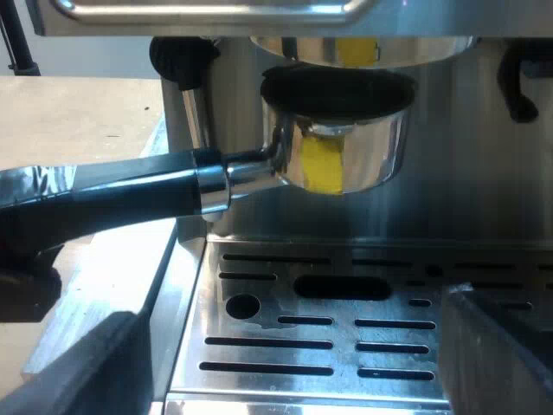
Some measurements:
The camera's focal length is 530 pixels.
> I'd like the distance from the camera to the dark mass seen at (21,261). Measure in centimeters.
Close to 19.2 centimeters.
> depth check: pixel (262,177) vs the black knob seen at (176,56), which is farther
The farther one is the black knob seen at (176,56).
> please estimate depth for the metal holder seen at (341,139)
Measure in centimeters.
19.6 centimeters.
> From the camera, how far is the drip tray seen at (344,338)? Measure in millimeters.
Around 277 millimeters.
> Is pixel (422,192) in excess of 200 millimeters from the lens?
yes
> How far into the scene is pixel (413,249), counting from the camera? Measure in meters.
The depth is 0.330 meters.
